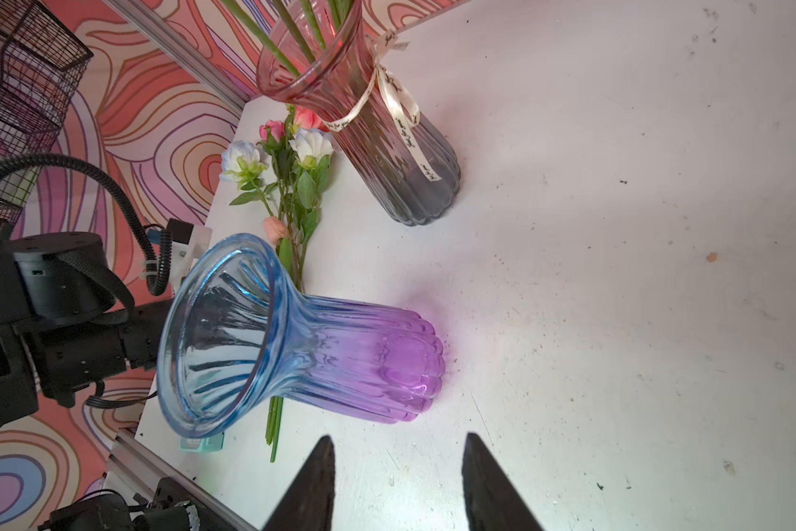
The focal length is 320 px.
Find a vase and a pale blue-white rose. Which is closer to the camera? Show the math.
Vase: at (277, 355), depth ≈ 15.2 cm
Pale blue-white rose: at (312, 145), depth ≈ 48.4 cm
Depths: 15.2 < 48.4
Answer: vase
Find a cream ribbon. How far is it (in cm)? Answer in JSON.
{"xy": [399, 101], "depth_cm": 25.3}
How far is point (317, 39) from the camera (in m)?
0.227
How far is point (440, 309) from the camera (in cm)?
34.3
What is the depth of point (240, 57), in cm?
69.7
